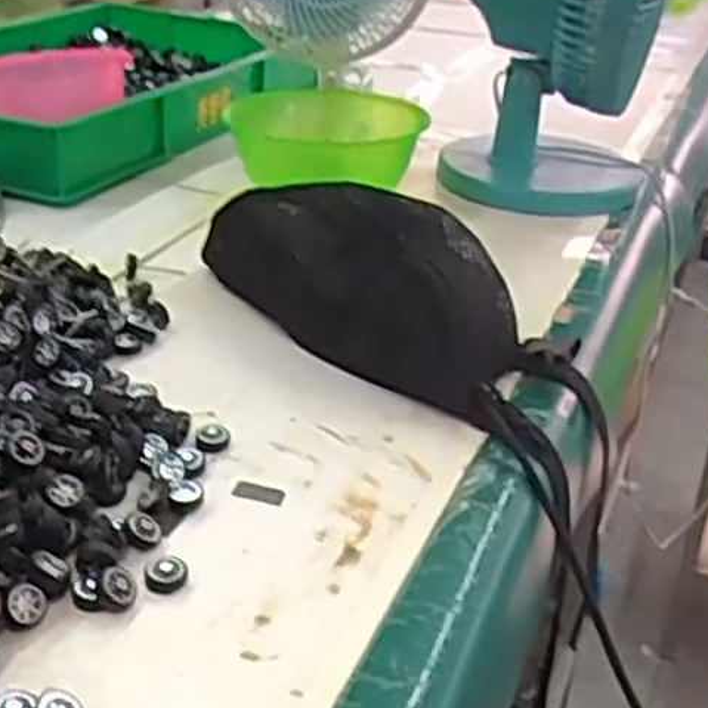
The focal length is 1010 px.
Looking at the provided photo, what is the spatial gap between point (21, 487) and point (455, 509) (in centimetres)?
22.3

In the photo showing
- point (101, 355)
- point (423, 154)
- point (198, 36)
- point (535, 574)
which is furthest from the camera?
point (198, 36)

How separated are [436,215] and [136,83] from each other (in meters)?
0.71

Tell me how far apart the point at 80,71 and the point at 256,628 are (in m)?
0.67

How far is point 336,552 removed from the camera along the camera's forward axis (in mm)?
505

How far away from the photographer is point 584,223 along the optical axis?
95.4cm

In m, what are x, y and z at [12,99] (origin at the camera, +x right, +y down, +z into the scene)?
(-0.339, -0.253, 0.974)

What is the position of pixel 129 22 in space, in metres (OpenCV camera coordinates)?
(-0.314, -0.463, 1.373)

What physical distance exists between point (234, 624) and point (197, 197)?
56.0 cm

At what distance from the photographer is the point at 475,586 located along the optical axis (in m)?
0.49

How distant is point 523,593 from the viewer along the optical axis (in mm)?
924

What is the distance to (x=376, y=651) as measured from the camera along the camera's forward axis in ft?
1.46

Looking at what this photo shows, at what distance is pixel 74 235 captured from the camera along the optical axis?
84.6cm

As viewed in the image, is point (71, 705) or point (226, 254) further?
point (226, 254)

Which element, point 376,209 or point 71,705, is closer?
point 71,705

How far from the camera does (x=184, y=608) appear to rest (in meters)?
0.47

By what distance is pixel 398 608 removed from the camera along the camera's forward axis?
1.550 ft

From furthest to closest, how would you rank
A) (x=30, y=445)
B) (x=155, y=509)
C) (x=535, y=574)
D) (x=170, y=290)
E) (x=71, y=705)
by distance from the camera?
(x=535, y=574) > (x=170, y=290) > (x=155, y=509) > (x=30, y=445) > (x=71, y=705)

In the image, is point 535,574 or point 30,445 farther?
point 535,574

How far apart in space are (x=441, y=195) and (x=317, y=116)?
163mm

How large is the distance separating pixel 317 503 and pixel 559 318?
0.979 feet

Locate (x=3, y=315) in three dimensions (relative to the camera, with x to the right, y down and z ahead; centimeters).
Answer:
(-21.7, -2.4, 61.2)

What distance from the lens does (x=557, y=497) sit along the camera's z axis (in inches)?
22.70
